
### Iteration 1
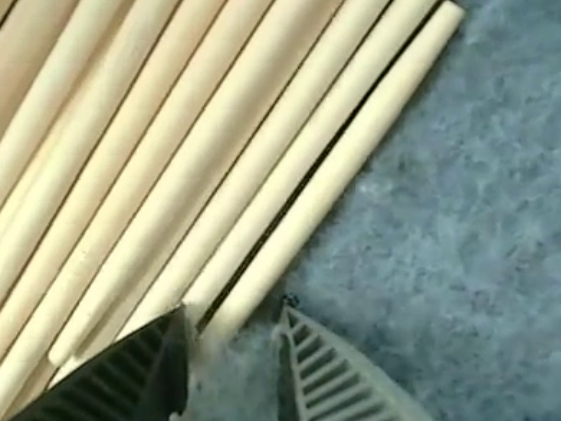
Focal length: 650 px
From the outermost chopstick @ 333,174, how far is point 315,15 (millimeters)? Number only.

27

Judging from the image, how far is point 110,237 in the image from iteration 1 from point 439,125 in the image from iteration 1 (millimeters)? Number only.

63


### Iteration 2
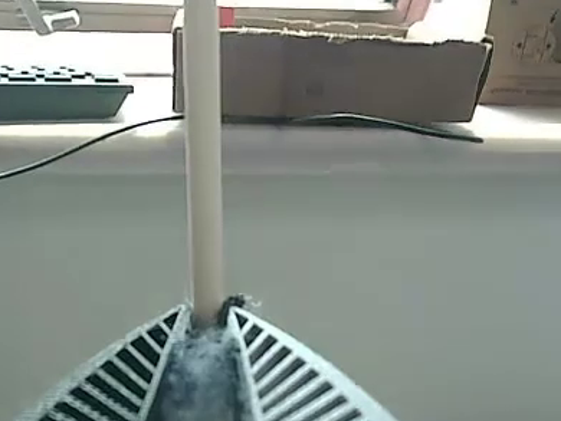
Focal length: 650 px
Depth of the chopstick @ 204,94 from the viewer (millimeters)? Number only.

125

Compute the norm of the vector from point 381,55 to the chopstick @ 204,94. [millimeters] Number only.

277

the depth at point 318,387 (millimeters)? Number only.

104

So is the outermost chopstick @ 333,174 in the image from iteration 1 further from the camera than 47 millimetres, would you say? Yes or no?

yes

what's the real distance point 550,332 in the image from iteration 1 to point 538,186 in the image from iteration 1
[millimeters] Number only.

28

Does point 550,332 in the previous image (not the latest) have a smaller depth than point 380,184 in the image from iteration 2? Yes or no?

yes

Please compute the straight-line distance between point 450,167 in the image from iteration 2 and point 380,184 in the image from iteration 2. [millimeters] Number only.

45

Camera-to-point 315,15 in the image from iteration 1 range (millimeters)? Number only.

108

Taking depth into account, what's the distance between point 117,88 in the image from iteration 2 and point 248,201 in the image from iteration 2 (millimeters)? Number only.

112

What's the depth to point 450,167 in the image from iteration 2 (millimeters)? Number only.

424

